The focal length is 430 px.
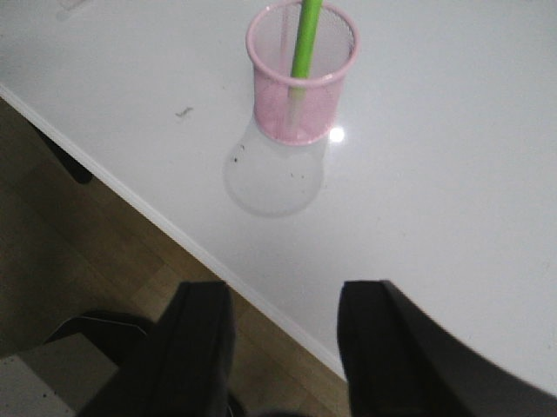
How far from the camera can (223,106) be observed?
0.43 meters

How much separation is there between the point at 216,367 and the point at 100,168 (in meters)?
0.35

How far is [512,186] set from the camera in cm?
39.7

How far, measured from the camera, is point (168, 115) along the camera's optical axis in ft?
1.38

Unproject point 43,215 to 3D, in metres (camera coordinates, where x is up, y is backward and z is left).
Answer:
(-0.047, -1.238, 0.666)

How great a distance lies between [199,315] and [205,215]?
28.8 cm

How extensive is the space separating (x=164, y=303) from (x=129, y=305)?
91 mm

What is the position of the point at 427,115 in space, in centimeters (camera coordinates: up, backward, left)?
(8.2, -42.5, -15.0)

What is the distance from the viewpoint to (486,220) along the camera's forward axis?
15.09 inches

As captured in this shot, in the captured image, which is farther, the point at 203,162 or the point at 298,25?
the point at 203,162

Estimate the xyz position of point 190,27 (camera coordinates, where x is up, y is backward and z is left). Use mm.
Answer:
(185, -465, 92)

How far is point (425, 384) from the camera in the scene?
0.08 metres

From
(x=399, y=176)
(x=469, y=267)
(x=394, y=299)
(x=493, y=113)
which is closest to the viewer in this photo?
(x=394, y=299)

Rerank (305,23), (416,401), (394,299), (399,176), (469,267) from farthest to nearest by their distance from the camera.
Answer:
(399,176) → (469,267) → (305,23) → (394,299) → (416,401)

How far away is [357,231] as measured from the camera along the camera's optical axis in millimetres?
377

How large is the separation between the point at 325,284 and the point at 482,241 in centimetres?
14.4

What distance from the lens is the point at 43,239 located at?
1.21 metres

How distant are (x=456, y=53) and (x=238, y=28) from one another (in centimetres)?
23.3

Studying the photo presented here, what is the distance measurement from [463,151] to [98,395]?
0.40 meters

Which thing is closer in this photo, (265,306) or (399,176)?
(265,306)

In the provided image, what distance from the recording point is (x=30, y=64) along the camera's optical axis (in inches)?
17.36

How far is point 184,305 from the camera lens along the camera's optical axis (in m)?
0.10

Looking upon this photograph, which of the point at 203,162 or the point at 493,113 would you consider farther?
the point at 493,113
